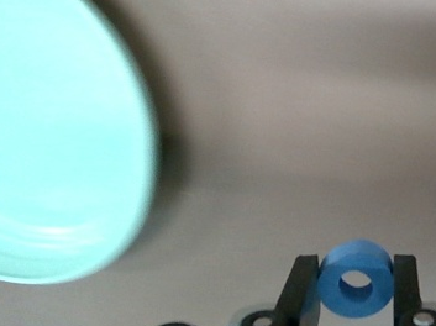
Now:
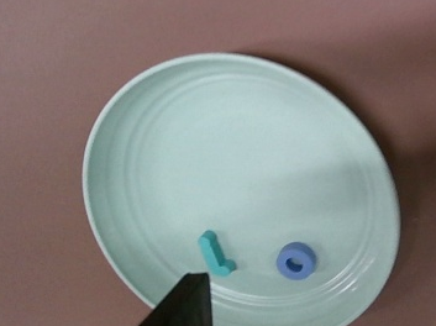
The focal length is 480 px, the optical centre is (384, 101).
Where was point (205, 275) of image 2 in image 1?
on the gripper
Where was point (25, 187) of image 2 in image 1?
out of view
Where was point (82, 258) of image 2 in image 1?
out of view
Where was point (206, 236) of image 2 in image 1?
out of view
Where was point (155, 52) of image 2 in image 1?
out of view
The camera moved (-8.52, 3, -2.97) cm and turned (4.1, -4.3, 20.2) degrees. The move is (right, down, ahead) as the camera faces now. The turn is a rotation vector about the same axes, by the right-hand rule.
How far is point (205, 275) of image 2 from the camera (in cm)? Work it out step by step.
Same point in image 1: it moves with the camera, so can't triangulate
Estimated depth ≈ 15.0 cm
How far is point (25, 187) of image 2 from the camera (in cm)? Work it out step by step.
Same point in image 1: out of view, so can't triangulate
Estimated depth ≈ 33.2 cm
